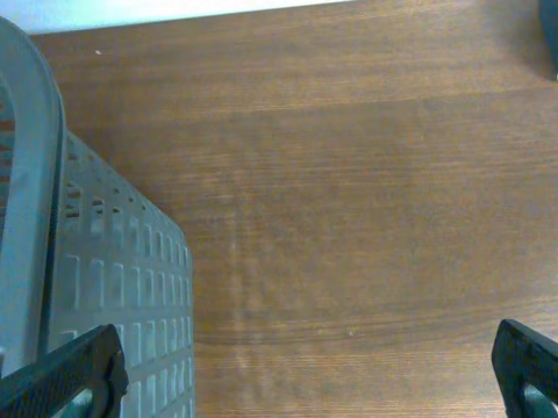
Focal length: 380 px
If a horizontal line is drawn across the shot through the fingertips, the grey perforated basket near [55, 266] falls above it.
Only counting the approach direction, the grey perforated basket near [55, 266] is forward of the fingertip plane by 0.049 metres.
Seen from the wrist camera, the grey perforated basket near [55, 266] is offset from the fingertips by 0.098 metres left.
